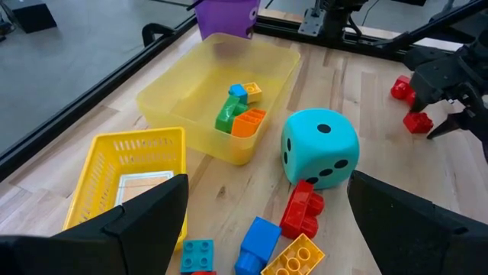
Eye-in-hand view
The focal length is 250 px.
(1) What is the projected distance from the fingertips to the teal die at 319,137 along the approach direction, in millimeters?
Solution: 180 mm or so.
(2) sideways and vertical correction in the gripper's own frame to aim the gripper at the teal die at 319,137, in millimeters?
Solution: The gripper should go 76 mm right and 42 mm down.
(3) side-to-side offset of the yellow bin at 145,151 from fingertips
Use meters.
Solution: Around 0.147 m left.
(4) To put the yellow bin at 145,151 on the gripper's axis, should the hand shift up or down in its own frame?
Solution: It's down in the gripper's frame.
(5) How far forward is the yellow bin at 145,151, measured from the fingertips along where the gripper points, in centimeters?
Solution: Approx. 21.0 cm.
